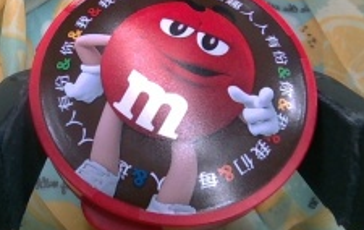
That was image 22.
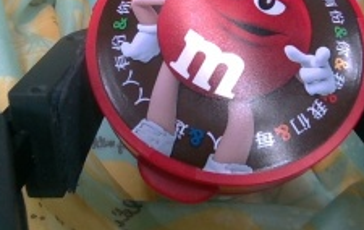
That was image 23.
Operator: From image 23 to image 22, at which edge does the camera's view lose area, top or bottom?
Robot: bottom
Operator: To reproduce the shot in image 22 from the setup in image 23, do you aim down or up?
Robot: up
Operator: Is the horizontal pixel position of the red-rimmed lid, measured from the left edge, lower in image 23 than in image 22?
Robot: no
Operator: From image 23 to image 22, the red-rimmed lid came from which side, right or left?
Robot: right
